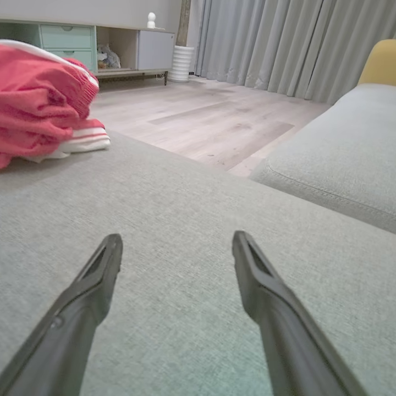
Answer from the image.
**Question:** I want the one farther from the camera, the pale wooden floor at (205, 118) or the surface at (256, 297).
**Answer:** The pale wooden floor at (205, 118).

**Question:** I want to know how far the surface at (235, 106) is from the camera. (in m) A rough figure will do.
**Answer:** Roughly 2.53 meters.

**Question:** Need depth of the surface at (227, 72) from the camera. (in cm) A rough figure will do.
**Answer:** Roughly 373 centimeters.

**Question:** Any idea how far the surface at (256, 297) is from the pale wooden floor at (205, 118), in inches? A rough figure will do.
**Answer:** Roughly 82 inches.

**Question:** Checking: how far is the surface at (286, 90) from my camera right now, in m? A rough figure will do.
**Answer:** Roughly 3.47 meters.

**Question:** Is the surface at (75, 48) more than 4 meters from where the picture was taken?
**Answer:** No.

